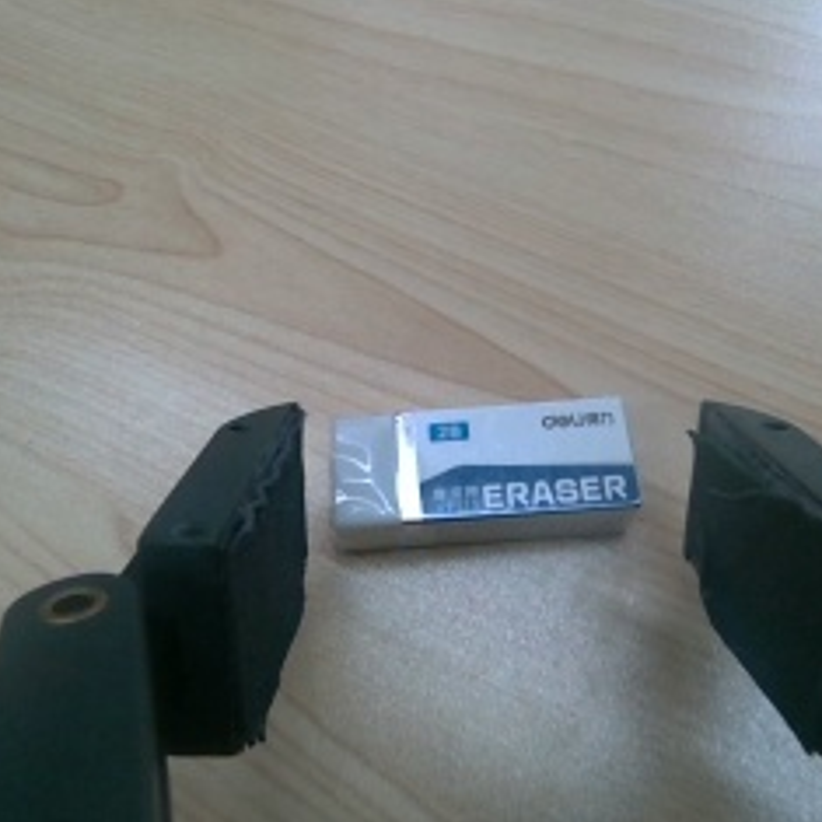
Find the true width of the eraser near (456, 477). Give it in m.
0.020 m
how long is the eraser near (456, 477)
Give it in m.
0.042 m
